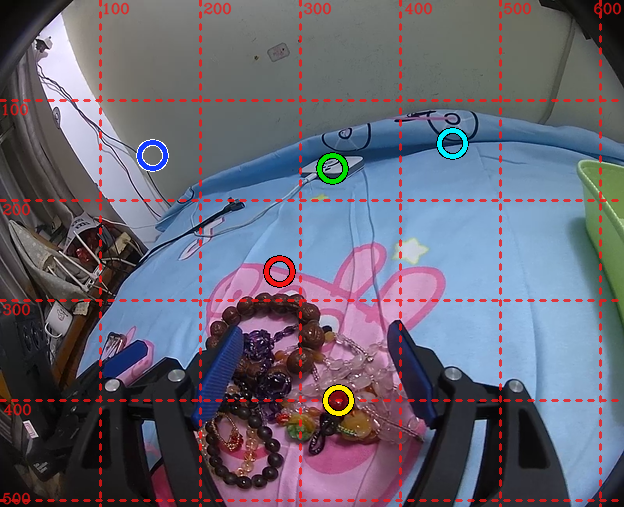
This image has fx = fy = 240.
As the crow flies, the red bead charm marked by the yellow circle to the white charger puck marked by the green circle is 29.5 centimeters.
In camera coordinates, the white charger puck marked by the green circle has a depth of 31.8 centimeters.
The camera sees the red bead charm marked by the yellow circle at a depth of 10.8 centimeters.
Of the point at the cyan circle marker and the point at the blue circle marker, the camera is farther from the point at the blue circle marker.
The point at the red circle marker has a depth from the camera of 22.3 centimeters.
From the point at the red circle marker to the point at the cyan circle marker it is 26.6 centimeters.
